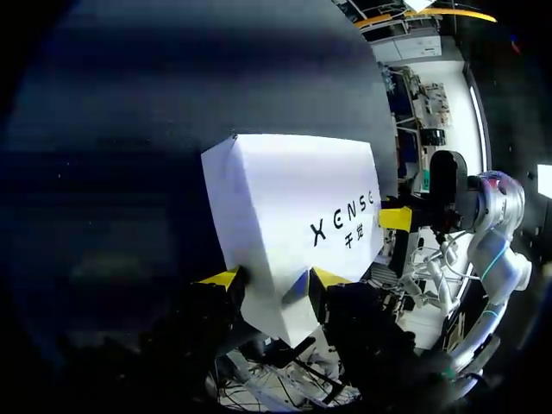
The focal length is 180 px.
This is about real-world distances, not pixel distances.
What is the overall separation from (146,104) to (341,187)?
155 millimetres

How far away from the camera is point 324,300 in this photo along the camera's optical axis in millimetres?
86

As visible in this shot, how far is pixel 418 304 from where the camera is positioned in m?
1.05

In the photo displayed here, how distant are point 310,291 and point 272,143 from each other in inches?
3.81

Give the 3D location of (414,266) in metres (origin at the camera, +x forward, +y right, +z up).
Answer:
(1.419, 1.430, -0.674)

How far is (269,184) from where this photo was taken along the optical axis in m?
0.10

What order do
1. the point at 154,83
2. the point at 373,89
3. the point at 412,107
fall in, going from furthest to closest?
the point at 412,107 > the point at 373,89 > the point at 154,83

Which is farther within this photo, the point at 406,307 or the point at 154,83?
the point at 406,307

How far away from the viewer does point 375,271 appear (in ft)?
5.31

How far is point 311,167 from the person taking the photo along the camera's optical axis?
0.12 meters

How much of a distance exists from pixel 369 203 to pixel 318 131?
9.8 centimetres

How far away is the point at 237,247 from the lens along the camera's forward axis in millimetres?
108

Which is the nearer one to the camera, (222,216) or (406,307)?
(222,216)

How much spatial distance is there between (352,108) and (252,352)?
119.2 cm

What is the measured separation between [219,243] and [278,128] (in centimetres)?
10.7

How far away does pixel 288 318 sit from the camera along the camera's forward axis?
10.3 cm

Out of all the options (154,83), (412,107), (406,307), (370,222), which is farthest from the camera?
(406,307)

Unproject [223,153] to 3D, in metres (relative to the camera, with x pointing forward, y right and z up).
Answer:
(0.095, -0.029, 0.027)

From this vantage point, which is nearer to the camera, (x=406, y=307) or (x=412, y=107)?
(x=412, y=107)

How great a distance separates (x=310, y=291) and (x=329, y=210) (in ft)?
0.20

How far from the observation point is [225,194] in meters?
0.10

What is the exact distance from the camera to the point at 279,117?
0.15 m

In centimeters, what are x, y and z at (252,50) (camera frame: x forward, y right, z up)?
(12.5, -2.3, 14.2)
